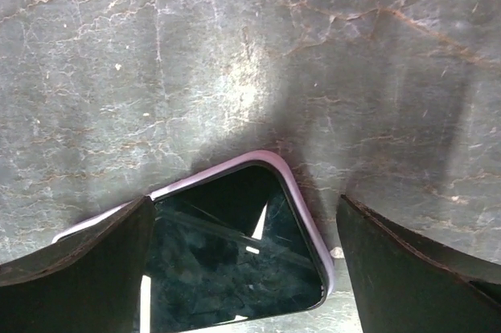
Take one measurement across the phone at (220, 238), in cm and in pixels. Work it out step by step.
Real span ≈ 7.9 cm
Endpoints: (207, 169), (236, 321)
Span in the image = sqrt((236 - 207)^2 + (321 - 169)^2) = 155 px
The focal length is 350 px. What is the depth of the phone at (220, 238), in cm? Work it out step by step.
Distance from the camera = focal length * real span / span in the image = 350 * 7.9 / 155 = 17.8 cm
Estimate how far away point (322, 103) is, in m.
0.143
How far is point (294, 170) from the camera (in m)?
0.155
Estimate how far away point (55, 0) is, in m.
0.165
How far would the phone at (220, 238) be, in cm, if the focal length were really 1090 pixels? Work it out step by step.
Distance from the camera = focal length * real span / span in the image = 1090 * 7.9 / 155 = 55.6 cm
